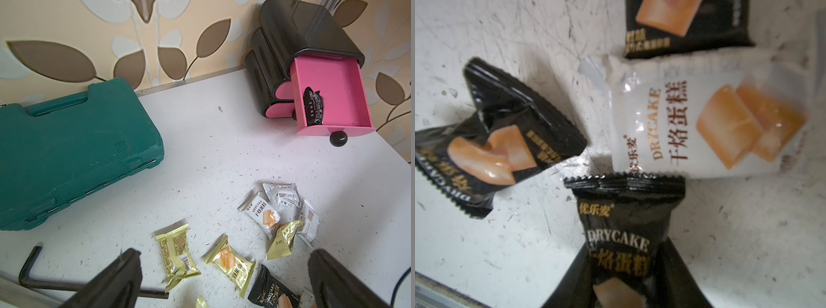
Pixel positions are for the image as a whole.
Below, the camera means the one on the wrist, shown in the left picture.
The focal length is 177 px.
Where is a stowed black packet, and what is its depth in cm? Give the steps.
Position in the image: (314, 107)
Edges: (312, 90), (316, 125)
Size in the image = √((316 - 312)² + (125 - 90)²) = 35 px
Physical size ≈ 6.4 cm
Depth = focal length × physical size / size in the image = 177 × 6.4 / 35 = 32.4 cm
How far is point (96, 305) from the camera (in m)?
0.064
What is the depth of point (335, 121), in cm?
37.3
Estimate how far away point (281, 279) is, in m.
0.312
